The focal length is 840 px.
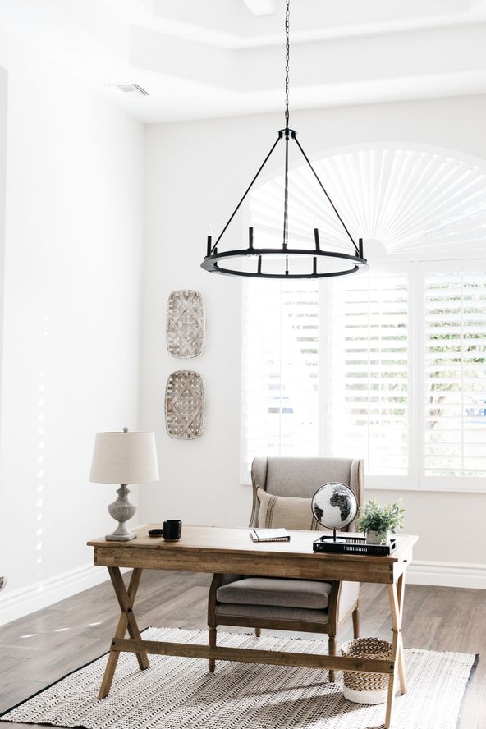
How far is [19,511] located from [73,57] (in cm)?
286

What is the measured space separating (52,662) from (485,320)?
145 inches

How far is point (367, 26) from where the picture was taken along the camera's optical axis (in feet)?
18.0

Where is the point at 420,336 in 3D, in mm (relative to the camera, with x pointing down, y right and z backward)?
(-204, 1283, -6088)

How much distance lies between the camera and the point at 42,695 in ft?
11.9

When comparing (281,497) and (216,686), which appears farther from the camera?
(281,497)

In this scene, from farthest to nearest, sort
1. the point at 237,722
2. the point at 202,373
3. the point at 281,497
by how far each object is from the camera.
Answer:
the point at 202,373, the point at 281,497, the point at 237,722

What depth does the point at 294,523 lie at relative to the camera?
4294 mm

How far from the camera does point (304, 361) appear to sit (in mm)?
6334

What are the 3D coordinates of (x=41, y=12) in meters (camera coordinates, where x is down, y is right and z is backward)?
(-1.96, -1.12, -4.73)

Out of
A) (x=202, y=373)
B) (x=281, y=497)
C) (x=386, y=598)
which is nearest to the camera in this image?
(x=281, y=497)

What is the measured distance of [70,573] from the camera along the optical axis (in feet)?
18.3

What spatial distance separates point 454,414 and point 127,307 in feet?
8.49

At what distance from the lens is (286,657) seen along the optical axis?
3.47 metres

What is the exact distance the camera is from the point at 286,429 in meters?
6.34

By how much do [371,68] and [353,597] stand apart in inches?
141

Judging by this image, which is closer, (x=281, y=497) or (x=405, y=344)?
(x=281, y=497)

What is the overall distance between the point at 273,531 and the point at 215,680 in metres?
0.73

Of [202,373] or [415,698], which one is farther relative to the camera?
[202,373]

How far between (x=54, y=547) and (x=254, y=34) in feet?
12.0

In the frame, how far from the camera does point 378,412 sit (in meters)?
6.14

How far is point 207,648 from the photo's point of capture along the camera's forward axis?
3.56m

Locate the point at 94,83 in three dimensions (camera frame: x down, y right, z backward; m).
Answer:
(-1.94, -1.02, -5.87)
